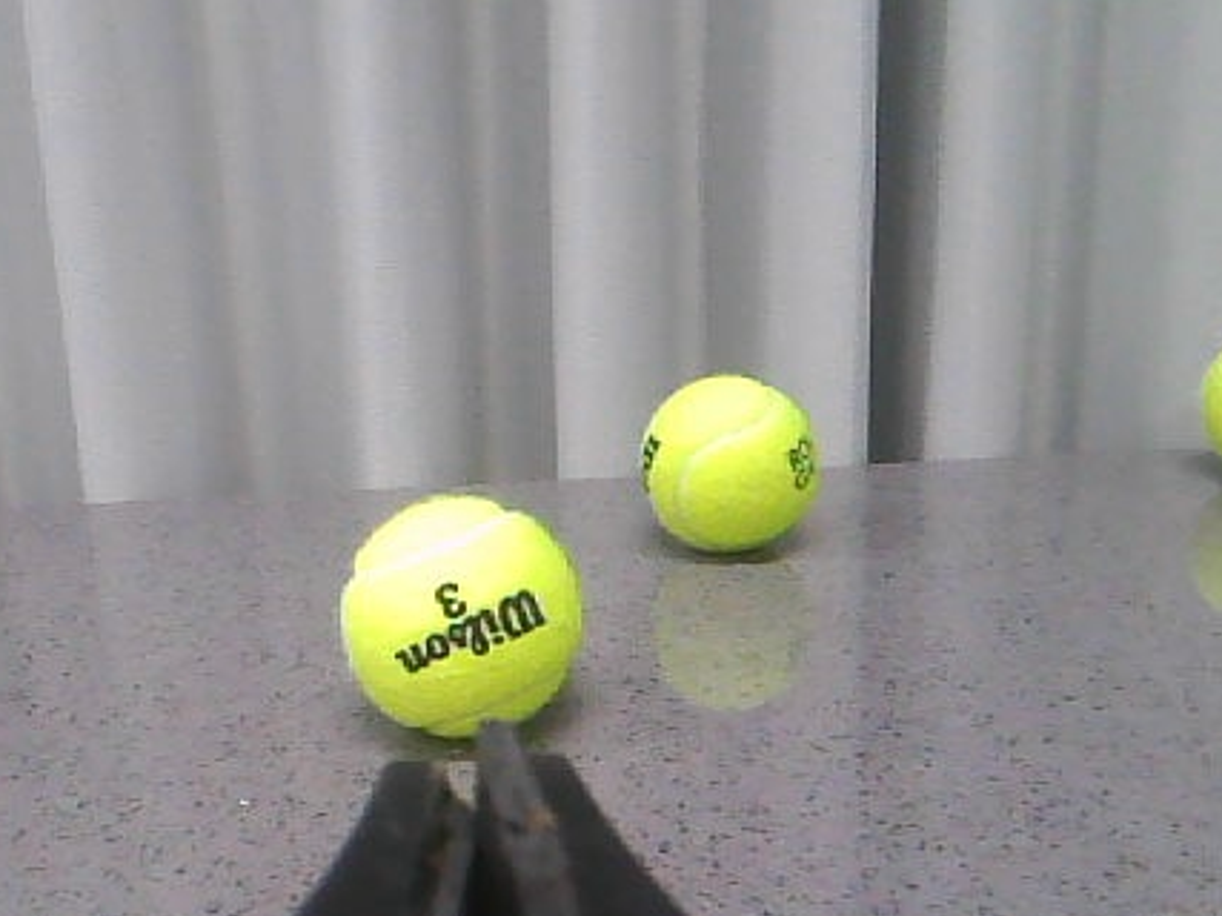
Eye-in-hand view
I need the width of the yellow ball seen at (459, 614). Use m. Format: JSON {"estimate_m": 0.067}
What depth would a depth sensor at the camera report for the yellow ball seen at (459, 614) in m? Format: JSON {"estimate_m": 0.371}
